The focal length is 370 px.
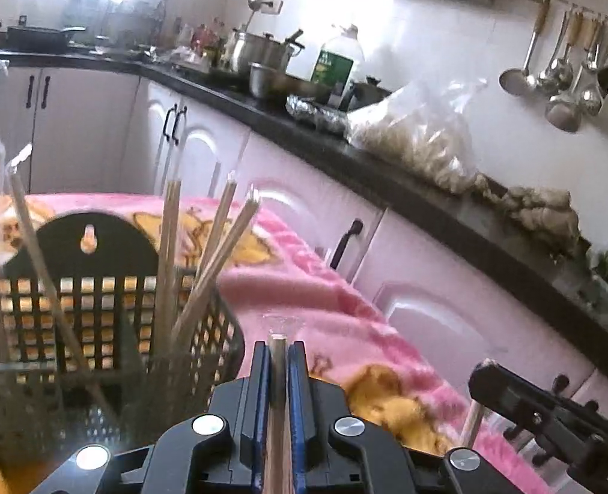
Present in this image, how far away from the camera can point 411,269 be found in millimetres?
539

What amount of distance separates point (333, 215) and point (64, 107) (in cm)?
117.2

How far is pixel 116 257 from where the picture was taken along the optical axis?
0.220 meters

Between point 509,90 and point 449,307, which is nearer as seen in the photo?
point 449,307

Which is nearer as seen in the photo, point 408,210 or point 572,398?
point 572,398

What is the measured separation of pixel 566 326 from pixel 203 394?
40.1 cm

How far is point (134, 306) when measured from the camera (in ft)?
0.785

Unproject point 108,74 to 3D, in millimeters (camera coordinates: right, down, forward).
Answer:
(-739, -684, 1179)

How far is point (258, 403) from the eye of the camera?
82mm

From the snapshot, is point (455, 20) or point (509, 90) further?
point (455, 20)

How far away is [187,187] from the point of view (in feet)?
3.379

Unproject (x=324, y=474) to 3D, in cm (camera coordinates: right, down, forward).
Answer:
(0.5, 4.5, 6.4)

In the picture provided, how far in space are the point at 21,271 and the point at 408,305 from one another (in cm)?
50.0

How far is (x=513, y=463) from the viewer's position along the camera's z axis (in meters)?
0.336

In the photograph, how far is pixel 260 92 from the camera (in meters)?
0.951

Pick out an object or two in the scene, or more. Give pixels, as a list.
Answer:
- black mesh basket (97, 363)

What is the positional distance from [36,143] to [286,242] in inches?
46.05

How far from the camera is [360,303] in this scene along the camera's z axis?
53.1 cm
